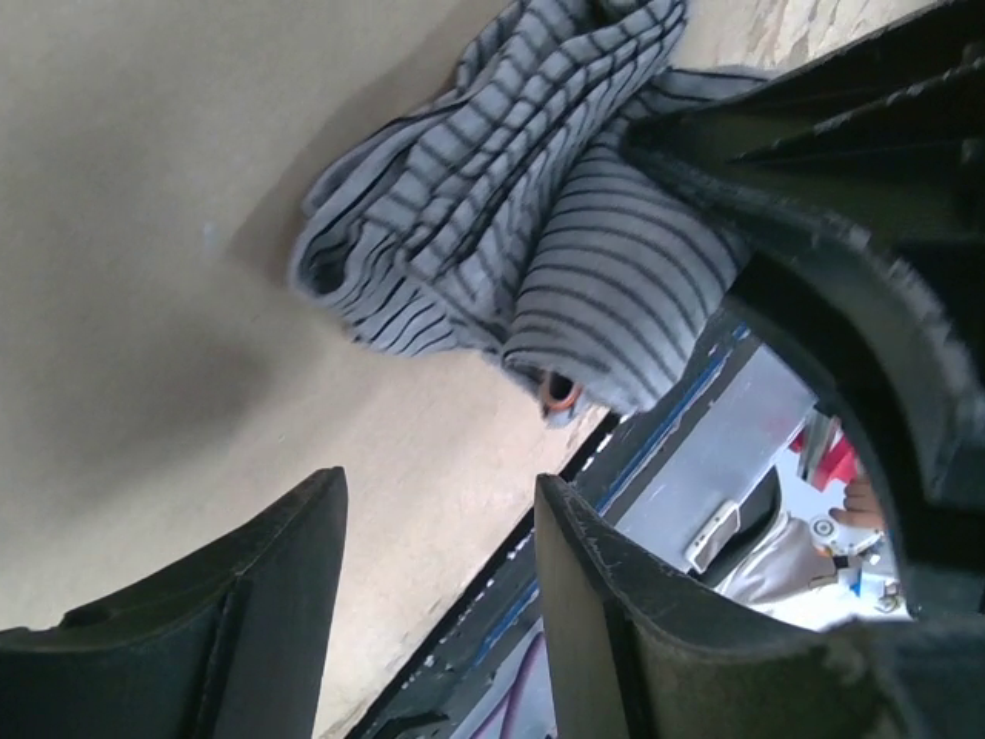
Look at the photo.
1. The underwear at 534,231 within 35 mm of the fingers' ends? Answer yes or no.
no
